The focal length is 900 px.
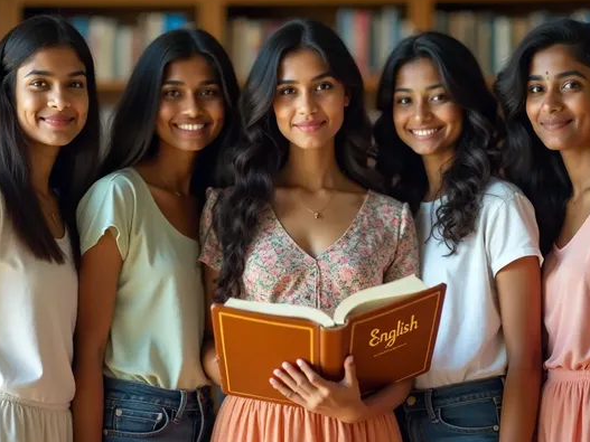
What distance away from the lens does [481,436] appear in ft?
6.65

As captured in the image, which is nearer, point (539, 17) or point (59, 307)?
point (59, 307)

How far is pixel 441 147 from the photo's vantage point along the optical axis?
222 cm

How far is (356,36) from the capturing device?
3908 millimetres

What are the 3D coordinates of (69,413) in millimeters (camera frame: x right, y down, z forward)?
(-497, 426, 1992)

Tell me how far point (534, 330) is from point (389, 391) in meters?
0.36

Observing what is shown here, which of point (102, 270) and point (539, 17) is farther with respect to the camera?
point (539, 17)

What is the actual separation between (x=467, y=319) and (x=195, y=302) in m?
0.64

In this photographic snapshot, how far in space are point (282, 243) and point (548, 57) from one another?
77 cm

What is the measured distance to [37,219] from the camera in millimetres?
1928

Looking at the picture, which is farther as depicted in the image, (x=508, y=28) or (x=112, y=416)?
(x=508, y=28)

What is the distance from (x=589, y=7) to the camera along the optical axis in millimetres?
4072

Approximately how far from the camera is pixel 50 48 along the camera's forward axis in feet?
6.61

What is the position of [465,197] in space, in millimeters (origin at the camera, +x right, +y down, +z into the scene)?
(406, -56, 2131)

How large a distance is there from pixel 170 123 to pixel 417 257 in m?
0.68

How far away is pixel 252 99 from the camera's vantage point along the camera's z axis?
219cm

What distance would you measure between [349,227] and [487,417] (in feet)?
1.76

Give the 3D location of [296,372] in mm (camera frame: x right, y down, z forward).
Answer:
(2, 302, 1792)

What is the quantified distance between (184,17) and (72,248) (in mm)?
2196

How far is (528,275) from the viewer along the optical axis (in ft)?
6.63

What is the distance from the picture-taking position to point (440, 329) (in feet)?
6.85
